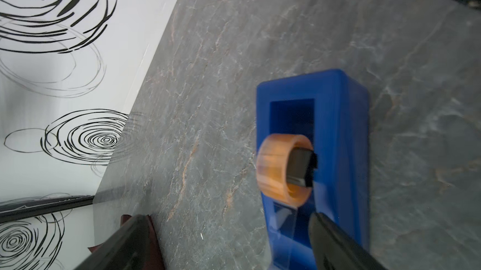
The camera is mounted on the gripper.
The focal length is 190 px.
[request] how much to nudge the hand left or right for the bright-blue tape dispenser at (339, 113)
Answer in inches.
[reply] right by 2.3 inches
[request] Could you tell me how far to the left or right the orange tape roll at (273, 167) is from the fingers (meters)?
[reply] right by 0.026 meters
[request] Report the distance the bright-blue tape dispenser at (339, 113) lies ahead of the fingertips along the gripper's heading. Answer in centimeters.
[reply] 2.6 centimeters
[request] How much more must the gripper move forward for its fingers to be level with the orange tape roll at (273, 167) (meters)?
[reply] 0.024 meters
